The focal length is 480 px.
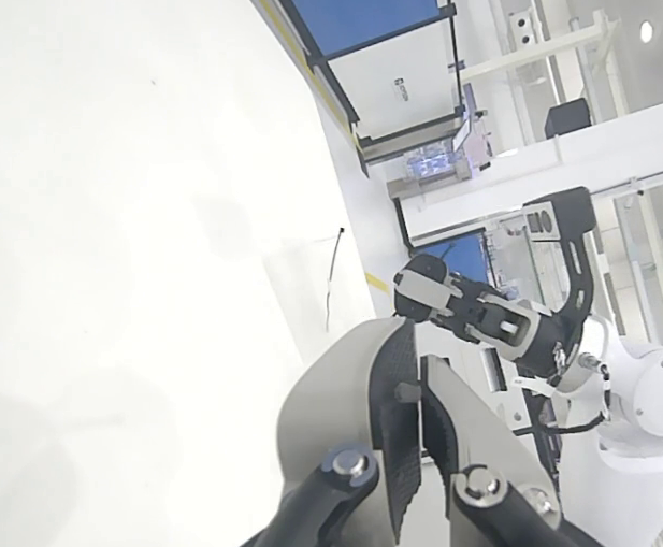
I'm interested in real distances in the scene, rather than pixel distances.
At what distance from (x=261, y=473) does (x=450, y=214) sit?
3300mm

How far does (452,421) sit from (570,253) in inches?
11.94

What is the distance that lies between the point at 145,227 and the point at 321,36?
246.7 centimetres

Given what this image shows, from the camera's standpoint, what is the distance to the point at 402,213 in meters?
3.640

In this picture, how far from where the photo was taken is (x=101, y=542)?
18.2 centimetres

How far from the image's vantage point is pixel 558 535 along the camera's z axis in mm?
65

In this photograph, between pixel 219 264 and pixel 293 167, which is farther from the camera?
pixel 293 167

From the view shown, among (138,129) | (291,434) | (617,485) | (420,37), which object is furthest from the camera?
(420,37)

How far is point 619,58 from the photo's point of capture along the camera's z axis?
4.227 meters

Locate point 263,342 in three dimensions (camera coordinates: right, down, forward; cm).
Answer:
(-4.4, 5.3, 35.0)

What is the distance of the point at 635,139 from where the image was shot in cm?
282.6

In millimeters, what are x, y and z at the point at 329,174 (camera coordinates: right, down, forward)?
(7, -122, 659)

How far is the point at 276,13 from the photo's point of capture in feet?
7.649

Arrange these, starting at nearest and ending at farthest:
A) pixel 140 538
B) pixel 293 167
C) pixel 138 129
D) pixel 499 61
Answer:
pixel 140 538, pixel 138 129, pixel 293 167, pixel 499 61

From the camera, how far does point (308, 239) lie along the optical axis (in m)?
0.517

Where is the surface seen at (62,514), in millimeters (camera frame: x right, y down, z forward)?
(-90, 85, 173)

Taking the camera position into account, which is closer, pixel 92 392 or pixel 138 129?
pixel 92 392

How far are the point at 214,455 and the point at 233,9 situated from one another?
401 mm

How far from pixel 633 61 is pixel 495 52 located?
1.224 m

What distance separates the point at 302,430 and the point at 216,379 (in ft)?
0.633

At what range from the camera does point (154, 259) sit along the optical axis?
10.59 inches

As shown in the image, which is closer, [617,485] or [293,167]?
[617,485]

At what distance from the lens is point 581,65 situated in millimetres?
4208
